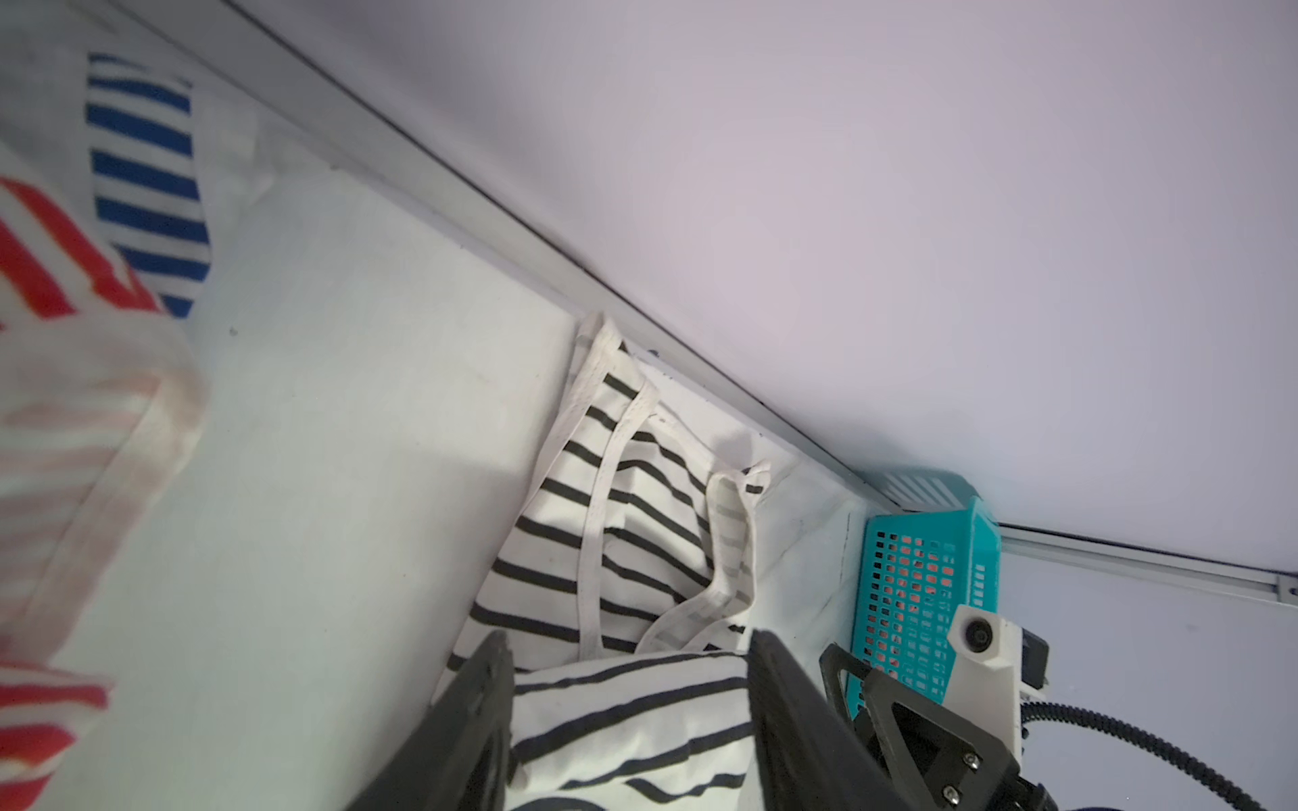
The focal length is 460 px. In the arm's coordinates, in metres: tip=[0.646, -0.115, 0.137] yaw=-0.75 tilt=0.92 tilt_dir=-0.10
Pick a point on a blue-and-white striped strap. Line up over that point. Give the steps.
Blue-and-white striped strap: pixel (143, 177)
Going straight down, the gripper lands at: (429, 551)
Offset right in the image ~ -0.076 m
Offset up in the image ~ 0.100 m
Image right, in the arm's axes = (cos(yaw), sin(yaw)) = (cos(-0.75), sin(-0.75)) = (0.732, -0.682)
Image up, in the arm's axes = (-sin(yaw), cos(yaw)) = (0.682, 0.732)
Move = offset right * image right + offset up * image up = -0.076 * (0.732, -0.682) + 0.100 * (0.682, 0.732) = (0.013, 0.125) m
New position = tip + move = (0.646, -0.115) + (0.013, 0.125) = (0.659, 0.010) m
Distance to move = sqrt(0.013**2 + 0.125**2) = 0.126 m
Lined up before moving (within 0.02 m)? 0.126 >= 0.02, so no
